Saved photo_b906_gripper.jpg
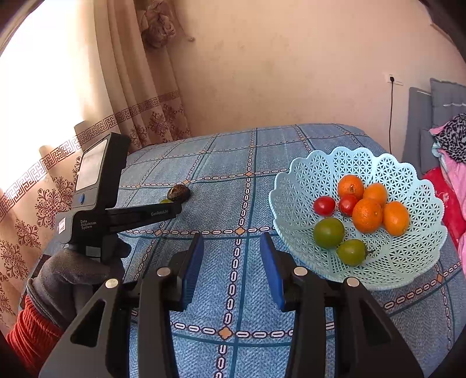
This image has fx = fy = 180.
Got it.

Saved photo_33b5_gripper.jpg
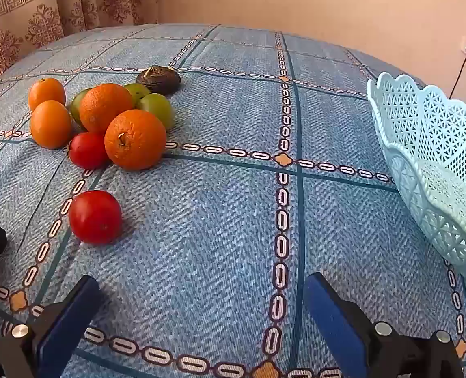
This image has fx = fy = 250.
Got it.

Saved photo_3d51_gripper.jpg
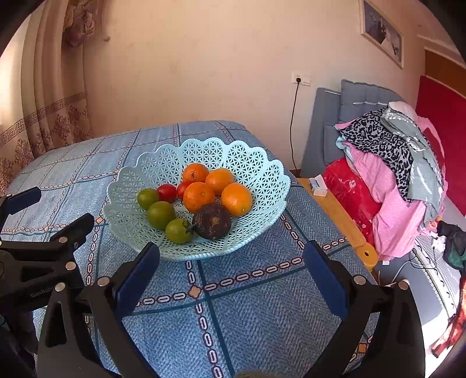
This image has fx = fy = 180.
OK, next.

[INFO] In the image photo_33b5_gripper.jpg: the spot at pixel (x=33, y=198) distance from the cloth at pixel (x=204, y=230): 117 mm
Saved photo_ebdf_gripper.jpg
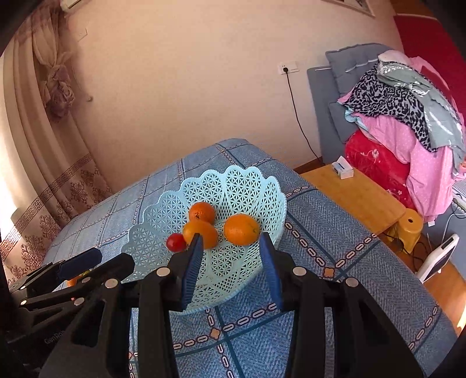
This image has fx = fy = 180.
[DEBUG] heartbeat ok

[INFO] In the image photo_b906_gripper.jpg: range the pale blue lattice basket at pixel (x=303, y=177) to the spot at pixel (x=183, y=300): 211 mm
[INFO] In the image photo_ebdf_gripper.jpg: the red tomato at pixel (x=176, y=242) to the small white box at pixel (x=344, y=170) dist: 974 mm
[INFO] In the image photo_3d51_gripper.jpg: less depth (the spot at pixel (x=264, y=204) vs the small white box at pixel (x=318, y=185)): The spot at pixel (x=264, y=204)
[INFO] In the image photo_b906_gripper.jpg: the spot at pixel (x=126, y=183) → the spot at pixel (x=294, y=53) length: 1107 mm
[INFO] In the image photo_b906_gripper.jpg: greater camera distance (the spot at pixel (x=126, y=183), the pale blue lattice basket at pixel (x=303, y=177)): The spot at pixel (x=126, y=183)
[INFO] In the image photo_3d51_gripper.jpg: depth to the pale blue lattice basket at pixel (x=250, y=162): 259 mm
